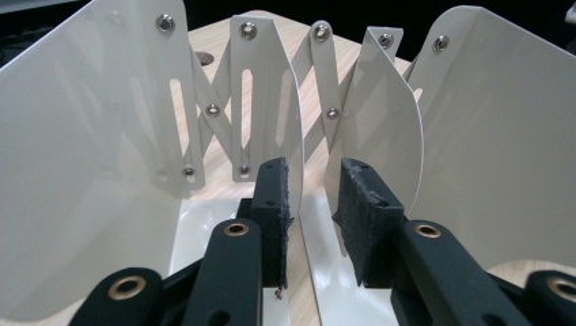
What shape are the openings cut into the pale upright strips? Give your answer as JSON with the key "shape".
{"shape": "long narrow slots with rounded ends"}
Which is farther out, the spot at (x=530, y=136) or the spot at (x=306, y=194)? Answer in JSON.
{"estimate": "spot at (x=306, y=194)"}
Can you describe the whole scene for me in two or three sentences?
A black two-fingered gripper reaches in from the bottom of the view, with its jaws open. In front of it are several upright off-white plates linked by riveted, criss-crossing metal strips, like an expandable bookend or desk organiser. They stand on a light wood-grain surface, and the background is dark.
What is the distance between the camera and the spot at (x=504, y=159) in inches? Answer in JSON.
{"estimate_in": 6.7}
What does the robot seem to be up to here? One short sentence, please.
It seems to be reaching its open gripper toward one of the upright pale metal plates.
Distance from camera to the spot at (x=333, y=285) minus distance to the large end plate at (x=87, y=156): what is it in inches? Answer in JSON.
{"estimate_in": 3.7}
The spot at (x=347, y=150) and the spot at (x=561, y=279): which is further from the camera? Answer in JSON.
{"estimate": "spot at (x=347, y=150)"}
